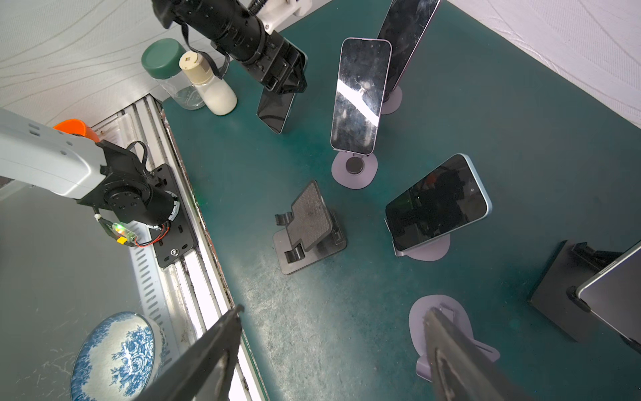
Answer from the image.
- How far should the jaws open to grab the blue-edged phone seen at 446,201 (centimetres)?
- 6.9 centimetres
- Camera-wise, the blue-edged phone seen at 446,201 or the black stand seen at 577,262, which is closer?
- the blue-edged phone
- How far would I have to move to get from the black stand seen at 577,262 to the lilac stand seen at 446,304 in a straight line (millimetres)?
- 192 millimetres
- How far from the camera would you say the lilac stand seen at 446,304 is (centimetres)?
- 32.5 centimetres
